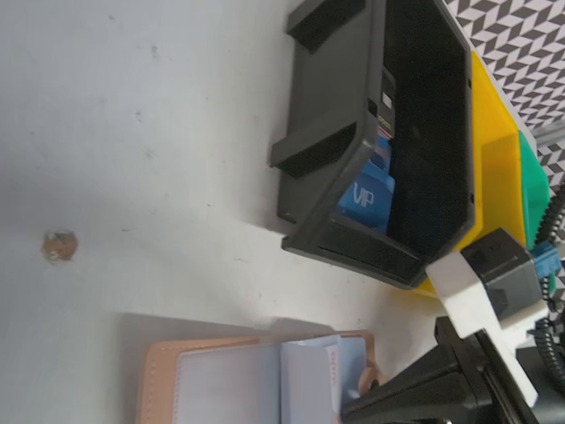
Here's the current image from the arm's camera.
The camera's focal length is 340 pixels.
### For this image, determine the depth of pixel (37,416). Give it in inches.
Around 5.2 inches.

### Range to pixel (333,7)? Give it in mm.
Around 219 millimeters.

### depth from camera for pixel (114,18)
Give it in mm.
Around 181 millimeters.

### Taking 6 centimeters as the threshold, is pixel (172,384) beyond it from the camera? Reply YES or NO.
YES.

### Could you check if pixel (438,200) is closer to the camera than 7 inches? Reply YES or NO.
NO.

